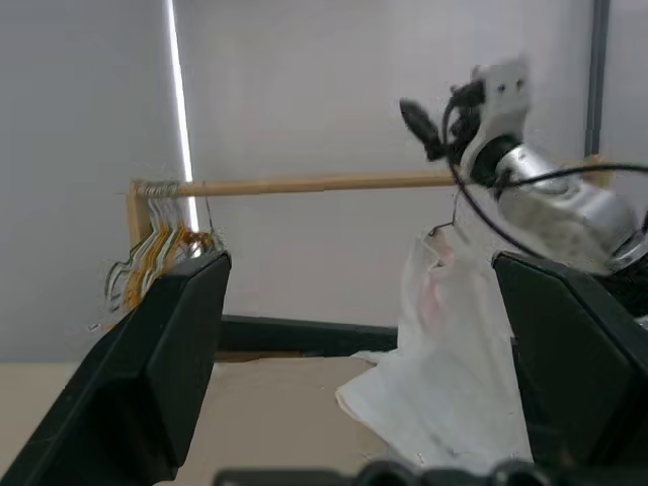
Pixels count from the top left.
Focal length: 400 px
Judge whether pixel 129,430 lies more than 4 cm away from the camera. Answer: yes
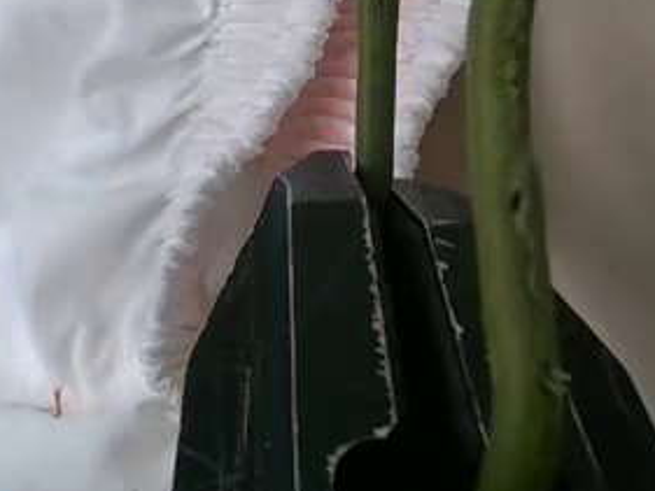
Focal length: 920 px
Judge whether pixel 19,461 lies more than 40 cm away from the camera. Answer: no
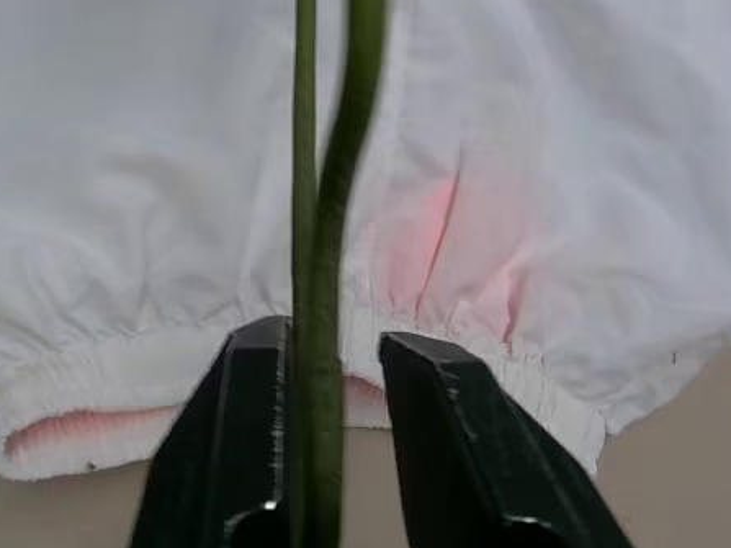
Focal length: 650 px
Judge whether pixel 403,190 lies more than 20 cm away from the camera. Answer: yes
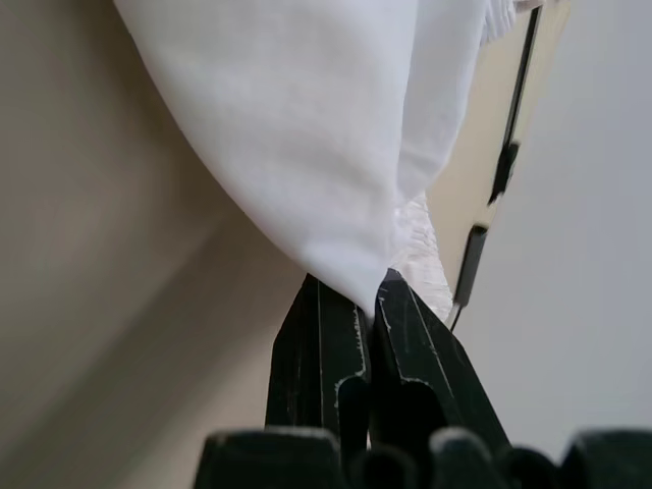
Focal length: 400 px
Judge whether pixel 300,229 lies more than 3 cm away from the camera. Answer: yes
